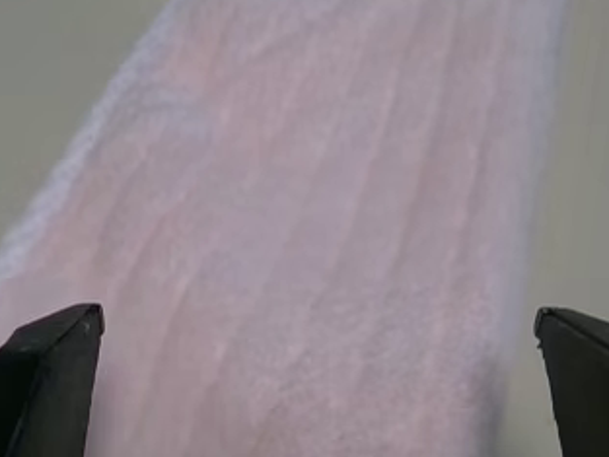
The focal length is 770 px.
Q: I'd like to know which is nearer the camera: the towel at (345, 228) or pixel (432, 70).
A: The towel at (345, 228) is closer to the camera.
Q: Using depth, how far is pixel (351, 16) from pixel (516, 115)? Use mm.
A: Roughly 57 mm in a straight line.
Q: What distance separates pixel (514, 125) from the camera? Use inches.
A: That's 8.2 in.
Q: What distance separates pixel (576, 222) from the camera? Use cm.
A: Close to 18.7 cm.
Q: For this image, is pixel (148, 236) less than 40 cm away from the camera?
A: Yes
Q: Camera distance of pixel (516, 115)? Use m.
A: Estimated at 0.209 m.
